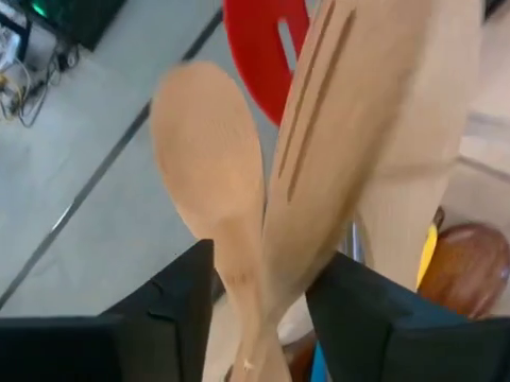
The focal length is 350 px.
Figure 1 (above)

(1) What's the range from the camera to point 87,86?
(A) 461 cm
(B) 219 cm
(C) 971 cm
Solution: (B)
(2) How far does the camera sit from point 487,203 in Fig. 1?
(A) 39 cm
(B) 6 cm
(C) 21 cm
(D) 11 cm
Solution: (C)
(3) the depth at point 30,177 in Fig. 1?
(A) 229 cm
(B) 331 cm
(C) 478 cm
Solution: (A)
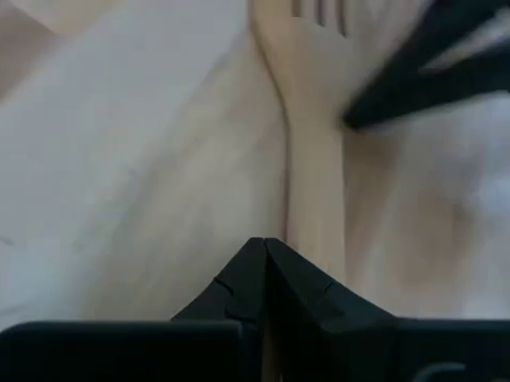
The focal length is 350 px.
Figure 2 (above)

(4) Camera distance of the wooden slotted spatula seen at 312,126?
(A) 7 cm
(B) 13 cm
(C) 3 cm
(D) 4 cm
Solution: (B)
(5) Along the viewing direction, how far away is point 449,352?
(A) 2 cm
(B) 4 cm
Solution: (B)
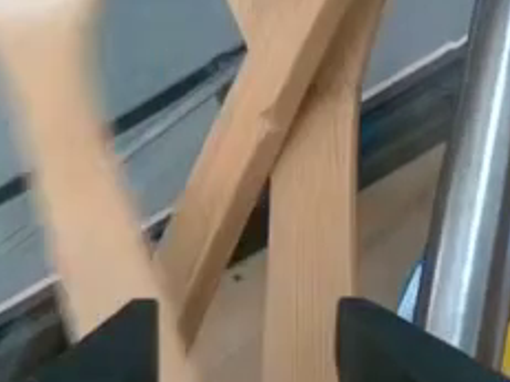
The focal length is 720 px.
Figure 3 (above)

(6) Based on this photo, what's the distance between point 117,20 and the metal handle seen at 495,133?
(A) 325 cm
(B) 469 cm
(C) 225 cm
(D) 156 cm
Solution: (C)
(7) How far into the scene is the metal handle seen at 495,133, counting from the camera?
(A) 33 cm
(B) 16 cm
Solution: (B)
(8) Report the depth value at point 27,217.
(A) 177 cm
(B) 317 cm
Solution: (A)
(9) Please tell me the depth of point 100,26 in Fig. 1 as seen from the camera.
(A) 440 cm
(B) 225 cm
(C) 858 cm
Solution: (B)
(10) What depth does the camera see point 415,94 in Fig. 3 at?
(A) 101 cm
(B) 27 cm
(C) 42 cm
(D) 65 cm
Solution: (B)
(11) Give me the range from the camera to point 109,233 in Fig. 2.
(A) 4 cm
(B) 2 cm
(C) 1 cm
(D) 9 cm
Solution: (D)
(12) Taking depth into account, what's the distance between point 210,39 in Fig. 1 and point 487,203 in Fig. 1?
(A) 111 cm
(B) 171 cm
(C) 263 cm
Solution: (B)
